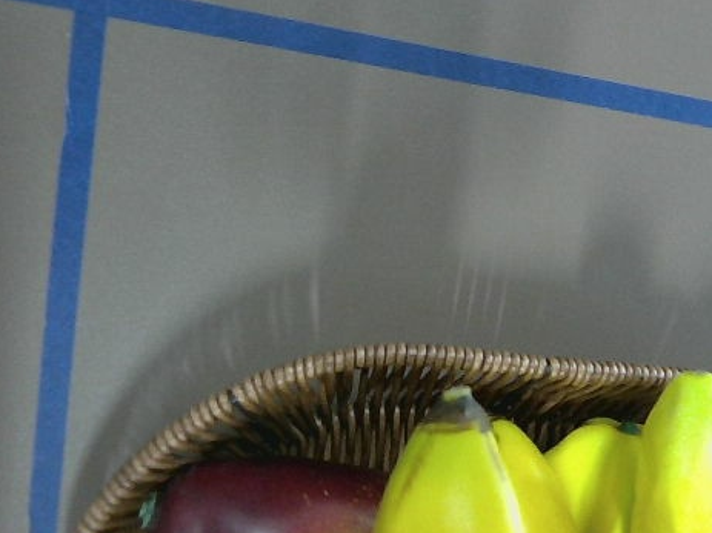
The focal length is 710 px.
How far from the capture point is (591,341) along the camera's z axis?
0.284m

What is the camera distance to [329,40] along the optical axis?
24.1cm

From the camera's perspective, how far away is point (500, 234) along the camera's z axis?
0.877ft

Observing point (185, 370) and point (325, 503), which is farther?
point (185, 370)

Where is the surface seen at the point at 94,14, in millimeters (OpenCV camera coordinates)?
(-84, -81, 227)

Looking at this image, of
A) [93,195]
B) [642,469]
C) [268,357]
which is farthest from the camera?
[268,357]

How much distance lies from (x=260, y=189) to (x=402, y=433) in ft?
0.335

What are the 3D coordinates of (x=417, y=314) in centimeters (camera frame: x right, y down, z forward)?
(2.3, 1.8, 26.9)

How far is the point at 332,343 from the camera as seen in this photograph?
0.266 metres

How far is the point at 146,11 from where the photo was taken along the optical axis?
0.229 m

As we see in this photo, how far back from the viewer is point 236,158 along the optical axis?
245 mm

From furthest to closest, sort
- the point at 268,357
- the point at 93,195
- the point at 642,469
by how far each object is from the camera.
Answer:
the point at 268,357, the point at 93,195, the point at 642,469

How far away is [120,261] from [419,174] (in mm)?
109

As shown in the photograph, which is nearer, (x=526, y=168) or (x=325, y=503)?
(x=325, y=503)

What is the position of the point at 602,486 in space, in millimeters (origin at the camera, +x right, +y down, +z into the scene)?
(76, 67, 219)

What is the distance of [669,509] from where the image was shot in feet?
0.653

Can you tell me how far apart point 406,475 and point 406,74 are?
0.487 ft

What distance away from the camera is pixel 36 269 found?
24.2 centimetres

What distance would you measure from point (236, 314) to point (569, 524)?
0.426 feet

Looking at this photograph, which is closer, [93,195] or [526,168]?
[93,195]

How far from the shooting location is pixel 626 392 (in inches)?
9.74

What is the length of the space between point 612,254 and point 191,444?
17.2 centimetres

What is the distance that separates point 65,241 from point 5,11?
0.075 meters
